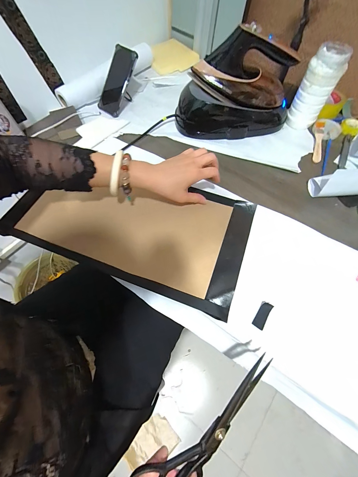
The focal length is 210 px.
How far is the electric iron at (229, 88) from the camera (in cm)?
51.4
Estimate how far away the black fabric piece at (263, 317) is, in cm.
35.8
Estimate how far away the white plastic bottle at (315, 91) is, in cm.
52.2
